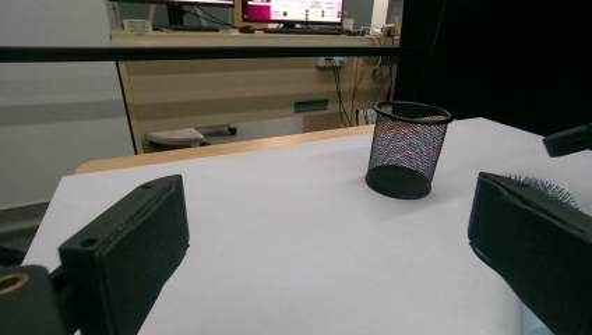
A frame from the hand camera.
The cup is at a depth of 34 centimeters.
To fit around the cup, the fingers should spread 7 centimeters.
